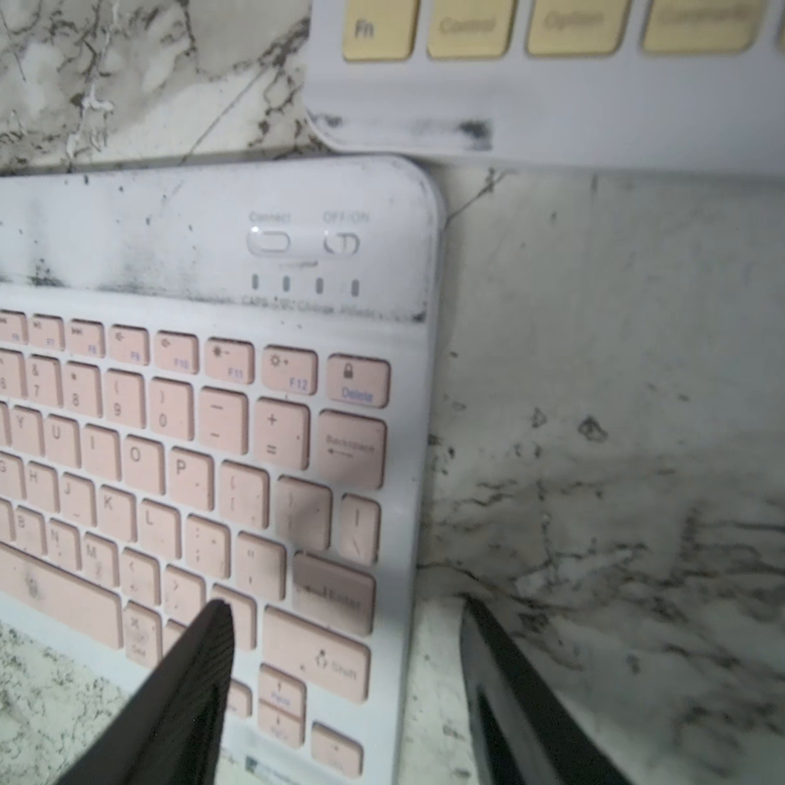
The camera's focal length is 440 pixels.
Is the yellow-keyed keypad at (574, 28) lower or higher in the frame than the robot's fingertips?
higher
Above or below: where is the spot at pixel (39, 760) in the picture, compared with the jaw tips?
below
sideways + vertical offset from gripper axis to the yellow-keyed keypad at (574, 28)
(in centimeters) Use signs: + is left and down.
-3.6, -10.4
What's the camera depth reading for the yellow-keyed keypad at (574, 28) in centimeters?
7.1
